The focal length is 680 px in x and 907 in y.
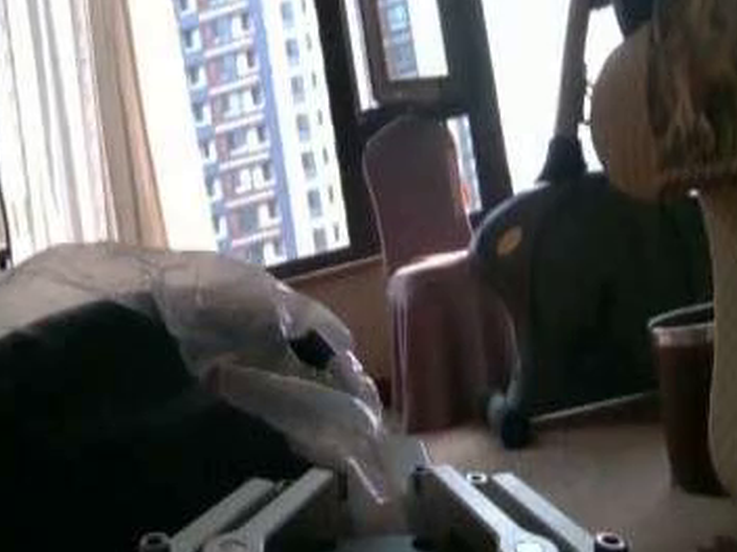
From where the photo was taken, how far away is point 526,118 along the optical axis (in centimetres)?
293.8

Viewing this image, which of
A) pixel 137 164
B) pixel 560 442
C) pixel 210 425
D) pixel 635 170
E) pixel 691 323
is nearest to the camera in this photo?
pixel 210 425

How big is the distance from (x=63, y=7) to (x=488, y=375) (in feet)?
6.861

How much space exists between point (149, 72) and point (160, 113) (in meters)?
0.136

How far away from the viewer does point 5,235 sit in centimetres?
273.3

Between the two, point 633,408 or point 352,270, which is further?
point 352,270

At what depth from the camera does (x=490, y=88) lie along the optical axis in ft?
9.533

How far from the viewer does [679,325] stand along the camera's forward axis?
1466mm

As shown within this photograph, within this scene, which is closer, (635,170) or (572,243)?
(635,170)

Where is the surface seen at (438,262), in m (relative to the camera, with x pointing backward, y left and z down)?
(-2.349, -0.234, -0.036)

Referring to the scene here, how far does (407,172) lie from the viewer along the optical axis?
2.742 m

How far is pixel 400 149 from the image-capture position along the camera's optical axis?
2.756 m

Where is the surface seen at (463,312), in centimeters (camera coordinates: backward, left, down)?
(-227.7, -30.9, 8.9)

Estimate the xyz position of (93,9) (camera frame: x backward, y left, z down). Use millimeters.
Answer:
(-2753, 1161, -843)

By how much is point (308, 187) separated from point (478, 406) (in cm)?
114.6

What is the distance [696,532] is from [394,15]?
6.837ft

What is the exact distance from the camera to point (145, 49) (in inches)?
108.86

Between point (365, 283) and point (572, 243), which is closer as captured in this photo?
point (572, 243)

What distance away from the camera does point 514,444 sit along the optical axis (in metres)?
1.857

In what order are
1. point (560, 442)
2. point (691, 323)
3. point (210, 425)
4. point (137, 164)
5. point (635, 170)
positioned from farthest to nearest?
point (137, 164)
point (560, 442)
point (691, 323)
point (635, 170)
point (210, 425)

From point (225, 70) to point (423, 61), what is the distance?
0.878 metres

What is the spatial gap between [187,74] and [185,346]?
2.927m

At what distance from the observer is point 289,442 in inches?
8.68
